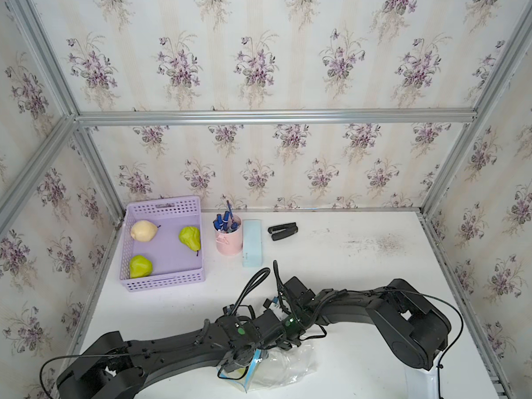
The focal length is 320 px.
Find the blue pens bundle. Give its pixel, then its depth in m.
(226, 223), 1.075 m
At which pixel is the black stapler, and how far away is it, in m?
(283, 230), 1.134 m
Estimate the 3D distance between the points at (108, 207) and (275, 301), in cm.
73.9
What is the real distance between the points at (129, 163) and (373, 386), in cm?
101.8
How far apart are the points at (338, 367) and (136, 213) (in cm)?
84.3
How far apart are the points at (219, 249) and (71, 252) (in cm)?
44.7
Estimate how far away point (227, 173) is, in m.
1.15
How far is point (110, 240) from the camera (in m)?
1.19
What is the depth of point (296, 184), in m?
1.20
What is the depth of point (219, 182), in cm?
118.1
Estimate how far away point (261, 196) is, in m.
1.23
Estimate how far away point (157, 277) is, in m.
0.95
